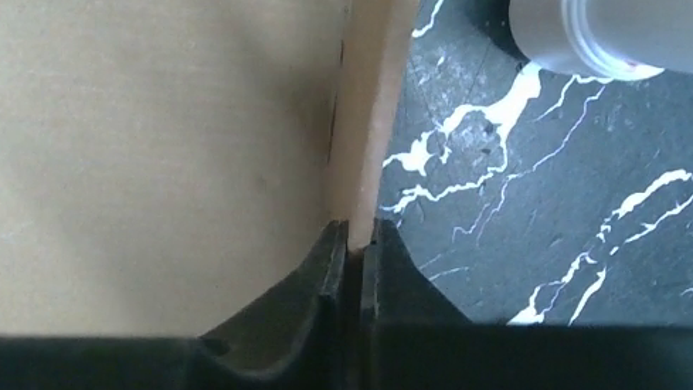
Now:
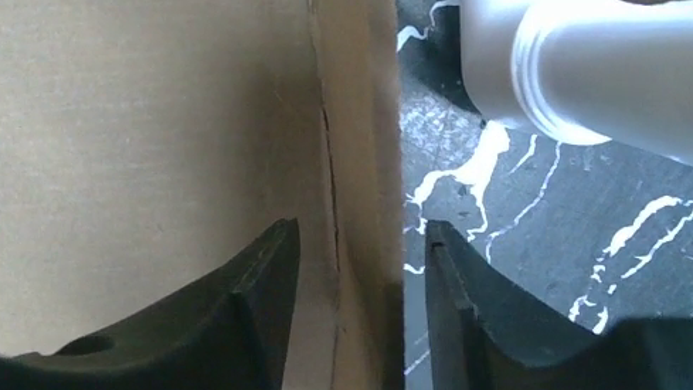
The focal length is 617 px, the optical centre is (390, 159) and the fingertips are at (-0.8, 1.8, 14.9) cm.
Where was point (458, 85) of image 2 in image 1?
[502, 25]
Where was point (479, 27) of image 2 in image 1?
out of view
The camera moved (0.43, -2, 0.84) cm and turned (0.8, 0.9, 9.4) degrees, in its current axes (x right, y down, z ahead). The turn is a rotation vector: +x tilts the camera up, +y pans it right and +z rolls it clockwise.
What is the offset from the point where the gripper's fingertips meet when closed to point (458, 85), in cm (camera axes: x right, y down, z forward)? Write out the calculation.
Match in image 1: (502, 25)
Lens distortion: small
Corrected for the turn = (502, 25) rotated by (-0.8, -0.9, -9.4) degrees = (469, 19)
Parallax in y = 19 − 85 = -66 px
Pixels from centre = 19 − 159 = -140 px
Depth = (focal length × move down − pixels from centre × move ahead) / parallax = (617 × (-2) − (-140) × 0.84) / (-66) = (-1234 − (-117.6)) / (-66) = -1116.4 / (-66) = 16.9 cm
Right of the camera = (x − centre x) × depth / focal length = (458 − 390) × 16.9 / 617 = 1.9 cm
Down from the camera = (y − centre y) × depth / focal length = (85 − 159) × 16.9 / 617 = -2.0 cm
Offset = (right, down, depth) − fingertips = (1.9, -2.0, 16.9) − (-0.8, 1.8, 14.9) = (2.7, -3.8, 2.0) cm
Between the fingers? no
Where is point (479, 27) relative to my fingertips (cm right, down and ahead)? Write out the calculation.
Match in image 1: out of view, so can't triangulate
Depth by eye ≈ 14.2 cm
Right of the camera = (x − centre x) × depth / focal length = (479 − 390) × 14.2 / 617 = 2.0 cm
Down from the camera = (y − centre y) × depth / focal length = (27 − 159) × 14.2 / 617 = -3.0 cm
Offset = (right, down, depth) − fingertips = (2.0, -3.0, 14.2) − (-0.8, 1.8, 14.9) = (2.8, -4.8, -0.7) cm
Between the fingers? no
